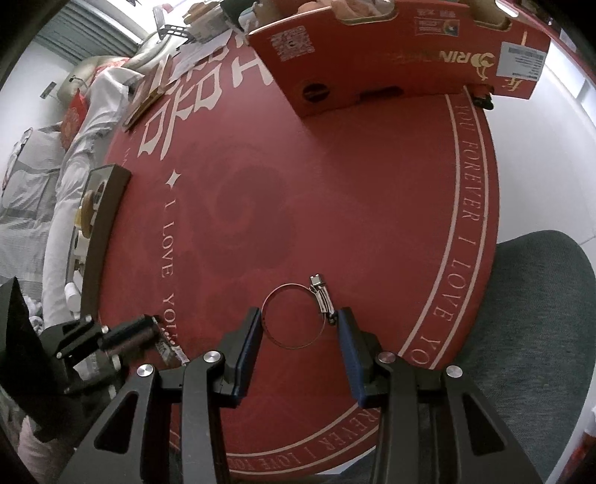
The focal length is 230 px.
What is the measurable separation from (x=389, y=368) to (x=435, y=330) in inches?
2.71

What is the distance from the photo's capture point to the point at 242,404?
14.7 cm

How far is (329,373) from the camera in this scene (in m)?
0.131

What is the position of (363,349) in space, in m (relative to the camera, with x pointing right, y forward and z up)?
(0.023, 0.078, -0.035)

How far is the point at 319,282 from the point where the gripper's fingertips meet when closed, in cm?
2.3

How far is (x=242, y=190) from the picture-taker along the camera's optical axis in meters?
0.180

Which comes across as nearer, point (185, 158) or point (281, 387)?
point (281, 387)

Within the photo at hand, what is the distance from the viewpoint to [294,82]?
0.132 metres

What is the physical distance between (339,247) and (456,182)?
0.093m

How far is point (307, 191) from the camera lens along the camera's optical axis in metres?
0.158

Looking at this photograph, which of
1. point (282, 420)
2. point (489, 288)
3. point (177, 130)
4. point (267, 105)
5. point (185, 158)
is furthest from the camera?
point (177, 130)

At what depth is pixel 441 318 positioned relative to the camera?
4.49 inches

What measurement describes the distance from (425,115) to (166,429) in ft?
0.775

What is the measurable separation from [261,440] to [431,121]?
28.2cm

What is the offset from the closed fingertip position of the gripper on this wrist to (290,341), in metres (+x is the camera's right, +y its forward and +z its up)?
(-0.008, 0.015, -0.021)

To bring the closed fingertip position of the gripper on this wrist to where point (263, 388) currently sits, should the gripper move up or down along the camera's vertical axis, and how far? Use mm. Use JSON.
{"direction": "down", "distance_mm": 60}

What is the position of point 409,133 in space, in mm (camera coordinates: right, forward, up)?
(80, 139, 90)

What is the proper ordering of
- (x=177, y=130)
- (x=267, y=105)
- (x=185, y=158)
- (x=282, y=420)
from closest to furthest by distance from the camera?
1. (x=282, y=420)
2. (x=267, y=105)
3. (x=185, y=158)
4. (x=177, y=130)

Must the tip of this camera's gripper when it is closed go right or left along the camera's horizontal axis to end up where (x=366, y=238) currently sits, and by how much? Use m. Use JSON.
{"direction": "right", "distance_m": 0.040}

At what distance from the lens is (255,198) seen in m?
0.173

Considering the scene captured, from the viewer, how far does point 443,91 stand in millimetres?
128

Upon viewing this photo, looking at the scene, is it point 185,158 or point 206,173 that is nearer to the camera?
point 206,173

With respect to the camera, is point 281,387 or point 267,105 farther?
point 267,105

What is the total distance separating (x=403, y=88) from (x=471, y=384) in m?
0.197

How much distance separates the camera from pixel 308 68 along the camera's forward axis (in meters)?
0.120

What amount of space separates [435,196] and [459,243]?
0.111ft

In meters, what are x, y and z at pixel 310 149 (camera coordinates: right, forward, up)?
(0.007, 0.165, 0.082)
